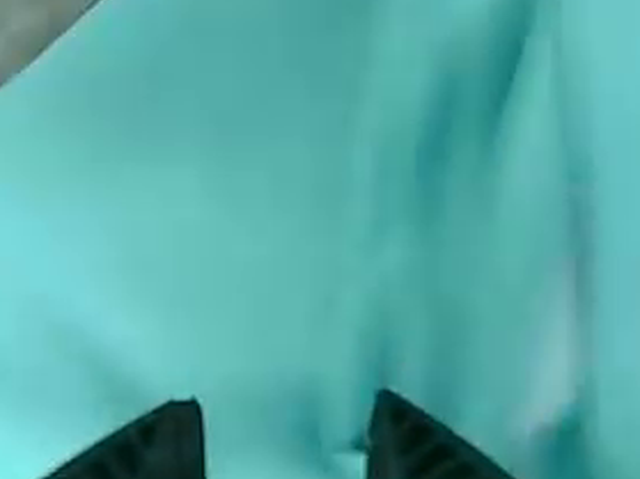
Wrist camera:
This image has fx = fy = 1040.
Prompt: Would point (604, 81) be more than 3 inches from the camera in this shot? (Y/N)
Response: Y

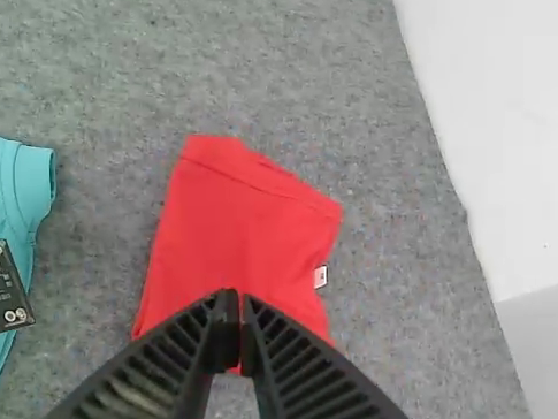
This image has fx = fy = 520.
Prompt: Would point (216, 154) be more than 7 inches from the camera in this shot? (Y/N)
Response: Y

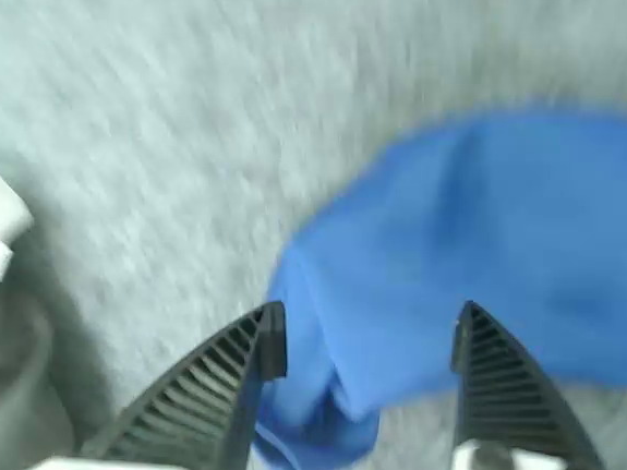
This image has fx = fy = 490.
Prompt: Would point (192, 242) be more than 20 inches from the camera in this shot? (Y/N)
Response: N

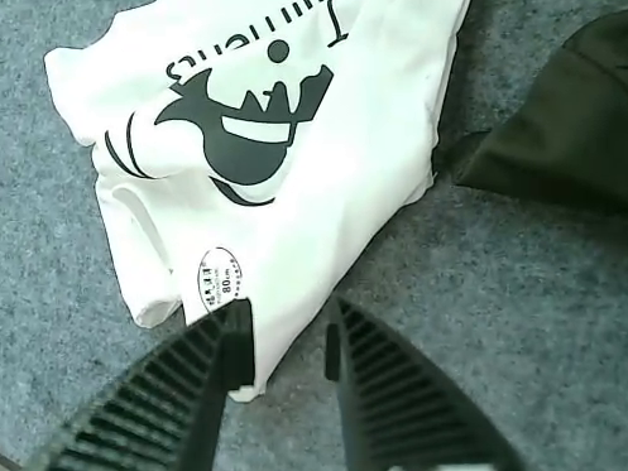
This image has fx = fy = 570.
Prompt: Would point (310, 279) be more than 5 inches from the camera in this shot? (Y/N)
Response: Y

